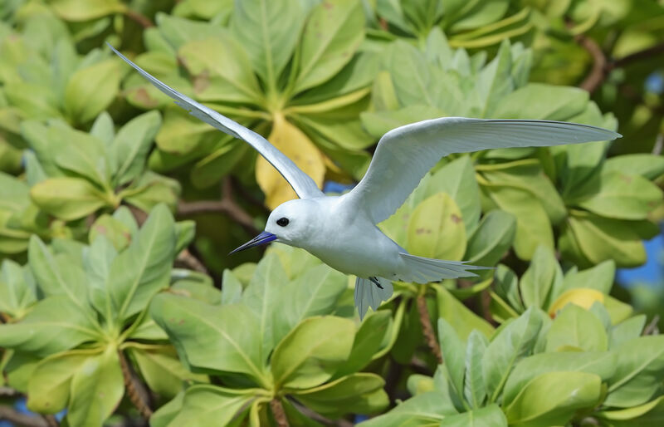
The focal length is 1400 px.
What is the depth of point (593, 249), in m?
1.443
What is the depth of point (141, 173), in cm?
154.5
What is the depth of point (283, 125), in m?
1.479
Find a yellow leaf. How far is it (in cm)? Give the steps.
Location: (293, 152)
Edge pixels: (271, 208), (299, 130)
Size in the image = sqrt((299 - 271)^2 + (208 - 130)^2) = 83 px
Physical size ≈ 8.7 cm
Depth = focal length * physical size / size in the image = 1400 * 8.7 / 83 = 146.7 cm
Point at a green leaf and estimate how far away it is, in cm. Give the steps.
Location: (143, 265)
Edge pixels: (118, 319), (168, 211)
Size in the image = sqrt((168 - 118)^2 + (319 - 211)^2) = 119 px
Physical size ≈ 11.2 cm
Depth = focal length * physical size / size in the image = 1400 * 11.2 / 119 = 131.8 cm
